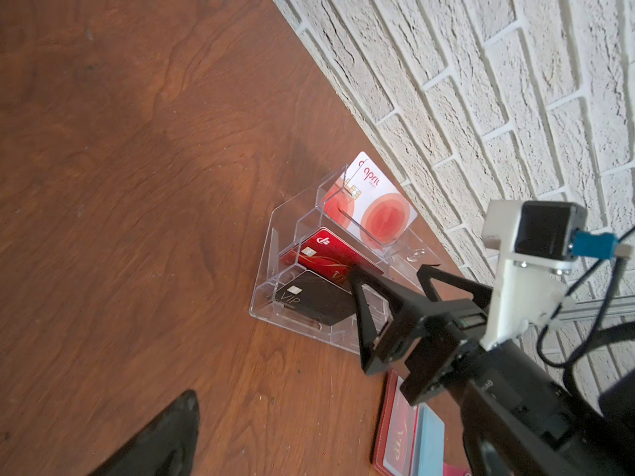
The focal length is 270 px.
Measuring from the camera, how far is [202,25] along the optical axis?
0.946 ft

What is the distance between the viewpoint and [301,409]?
0.773ft

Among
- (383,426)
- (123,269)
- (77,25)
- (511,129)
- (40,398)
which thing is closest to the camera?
(40,398)

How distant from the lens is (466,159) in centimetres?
50.6

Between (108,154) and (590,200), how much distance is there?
2.455 feet

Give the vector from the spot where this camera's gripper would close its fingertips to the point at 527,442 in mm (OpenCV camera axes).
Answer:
(46, -9, -33)

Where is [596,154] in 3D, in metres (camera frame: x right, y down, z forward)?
(0.484, -0.136, 0.439)

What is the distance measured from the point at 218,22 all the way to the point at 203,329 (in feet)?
0.999

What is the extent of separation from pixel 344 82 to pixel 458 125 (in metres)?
0.213

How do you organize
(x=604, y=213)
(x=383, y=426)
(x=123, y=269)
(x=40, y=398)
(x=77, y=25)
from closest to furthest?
(x=40, y=398)
(x=123, y=269)
(x=77, y=25)
(x=383, y=426)
(x=604, y=213)

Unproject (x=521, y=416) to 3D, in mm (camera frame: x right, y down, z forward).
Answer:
(117, 95, 142)

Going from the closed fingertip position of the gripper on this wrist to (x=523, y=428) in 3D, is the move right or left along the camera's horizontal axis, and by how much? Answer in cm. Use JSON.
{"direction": "right", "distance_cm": 4.8}

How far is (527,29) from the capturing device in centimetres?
35.9

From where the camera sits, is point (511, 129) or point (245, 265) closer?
point (245, 265)

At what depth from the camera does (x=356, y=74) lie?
44.9cm

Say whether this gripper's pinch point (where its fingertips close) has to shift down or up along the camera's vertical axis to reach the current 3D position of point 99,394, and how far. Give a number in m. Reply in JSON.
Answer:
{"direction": "down", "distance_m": 0.027}

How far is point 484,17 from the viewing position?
1.188 ft

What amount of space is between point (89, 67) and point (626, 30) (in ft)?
1.939

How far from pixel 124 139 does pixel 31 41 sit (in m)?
0.067

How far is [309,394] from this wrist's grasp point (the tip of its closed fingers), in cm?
17.7

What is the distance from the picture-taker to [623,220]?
507mm

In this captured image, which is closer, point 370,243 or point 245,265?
point 245,265

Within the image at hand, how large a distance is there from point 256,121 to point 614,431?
347 millimetres

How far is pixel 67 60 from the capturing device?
7.57 inches

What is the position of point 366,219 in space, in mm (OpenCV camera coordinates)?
(46, -15, 246)

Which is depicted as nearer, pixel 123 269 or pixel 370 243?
pixel 123 269

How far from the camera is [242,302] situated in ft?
0.747
